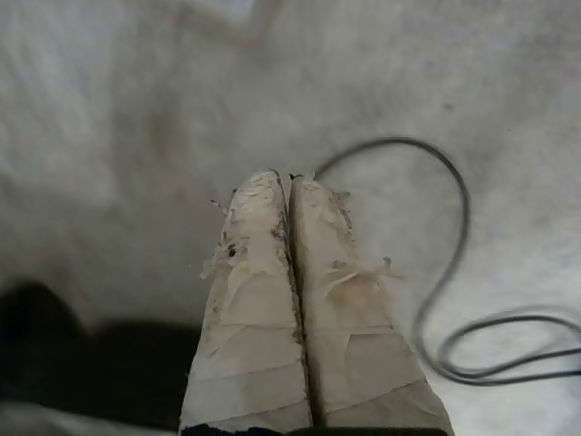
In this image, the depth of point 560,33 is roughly 52.4 centimeters.
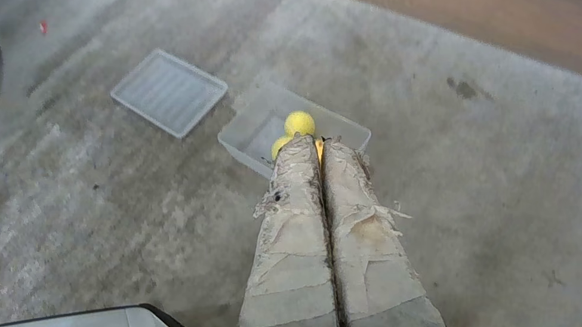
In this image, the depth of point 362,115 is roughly 87.5 centimeters.
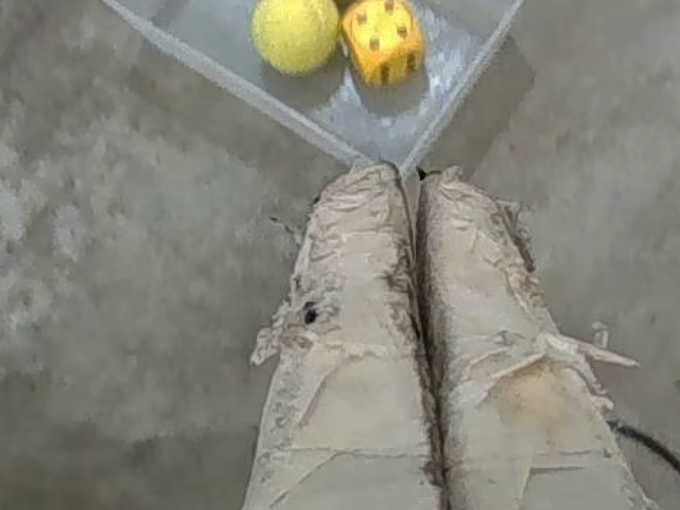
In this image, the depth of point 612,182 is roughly 68.5 centimeters.
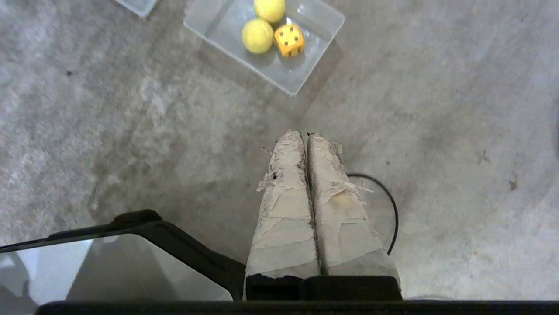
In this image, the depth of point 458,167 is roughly 59.1 centimeters.
